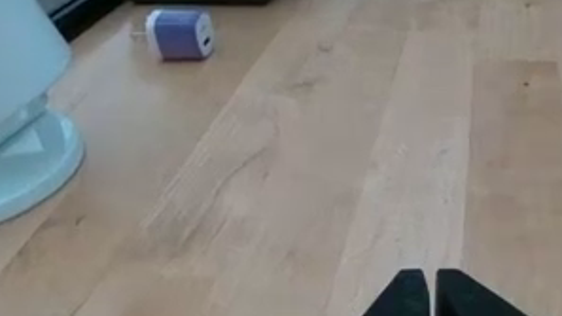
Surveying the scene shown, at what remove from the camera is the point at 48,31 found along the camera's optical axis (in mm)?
299

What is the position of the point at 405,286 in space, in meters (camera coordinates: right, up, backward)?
(0.020, -0.020, -0.095)

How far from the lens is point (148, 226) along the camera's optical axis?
0.900 ft

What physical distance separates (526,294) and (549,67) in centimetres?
18.0

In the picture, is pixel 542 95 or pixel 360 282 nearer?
pixel 360 282

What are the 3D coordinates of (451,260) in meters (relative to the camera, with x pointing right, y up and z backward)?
(0.065, -0.039, -0.225)

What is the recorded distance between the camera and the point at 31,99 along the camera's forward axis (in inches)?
11.30

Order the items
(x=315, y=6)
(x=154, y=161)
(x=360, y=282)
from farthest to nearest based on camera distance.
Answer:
(x=315, y=6) → (x=154, y=161) → (x=360, y=282)

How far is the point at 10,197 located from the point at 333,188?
0.482ft

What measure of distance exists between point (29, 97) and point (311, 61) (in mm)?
169

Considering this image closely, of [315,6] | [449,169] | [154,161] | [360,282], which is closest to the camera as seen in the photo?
[360,282]

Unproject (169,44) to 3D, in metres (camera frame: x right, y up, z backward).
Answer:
(-0.069, 0.072, -0.410)

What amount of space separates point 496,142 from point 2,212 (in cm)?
22.9

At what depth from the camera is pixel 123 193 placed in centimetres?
29.9

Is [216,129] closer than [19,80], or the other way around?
[19,80]

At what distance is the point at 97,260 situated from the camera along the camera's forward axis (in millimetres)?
260

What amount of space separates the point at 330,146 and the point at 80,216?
119mm

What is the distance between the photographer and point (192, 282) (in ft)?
0.78

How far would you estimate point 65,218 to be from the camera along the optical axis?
0.948 ft

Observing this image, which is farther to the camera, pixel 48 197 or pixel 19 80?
pixel 48 197

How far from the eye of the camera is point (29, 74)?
0.936 ft

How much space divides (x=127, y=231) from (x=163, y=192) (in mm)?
29

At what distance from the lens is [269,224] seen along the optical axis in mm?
261
